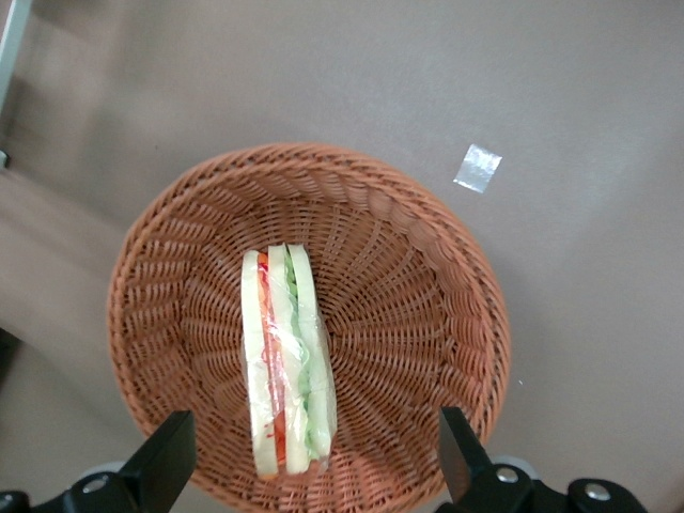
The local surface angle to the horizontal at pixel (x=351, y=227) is 4 degrees.
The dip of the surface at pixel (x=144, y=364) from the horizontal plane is 58 degrees.
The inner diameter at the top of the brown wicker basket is 0.257 m.
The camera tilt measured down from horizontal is 77 degrees.
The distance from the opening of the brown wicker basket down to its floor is 0.046 m.
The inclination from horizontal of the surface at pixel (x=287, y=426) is 25 degrees.
